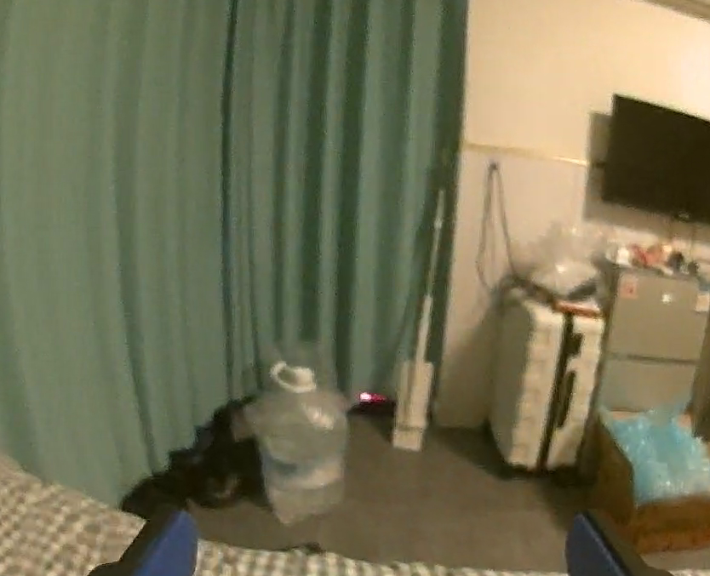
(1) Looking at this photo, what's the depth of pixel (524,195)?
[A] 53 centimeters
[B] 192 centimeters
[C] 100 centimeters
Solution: [B]
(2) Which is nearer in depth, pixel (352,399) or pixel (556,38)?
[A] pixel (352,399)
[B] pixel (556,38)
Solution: [B]
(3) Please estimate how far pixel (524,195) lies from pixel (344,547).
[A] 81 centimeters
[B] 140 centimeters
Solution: [B]
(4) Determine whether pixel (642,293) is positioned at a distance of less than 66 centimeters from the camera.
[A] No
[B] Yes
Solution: [A]
